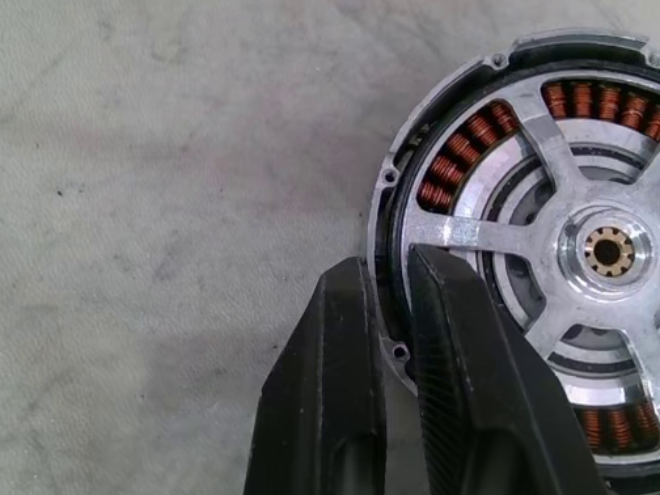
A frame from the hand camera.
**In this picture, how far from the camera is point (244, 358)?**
112 mm, roughly.

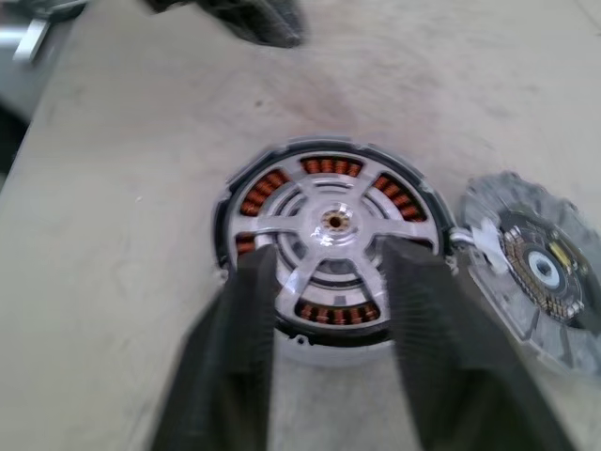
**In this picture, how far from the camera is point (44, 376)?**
123 mm, roughly.

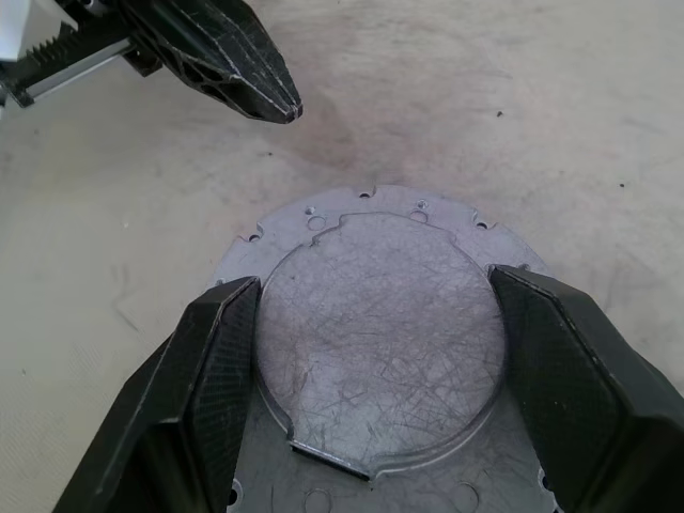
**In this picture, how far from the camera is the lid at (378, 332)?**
95 mm, roughly.

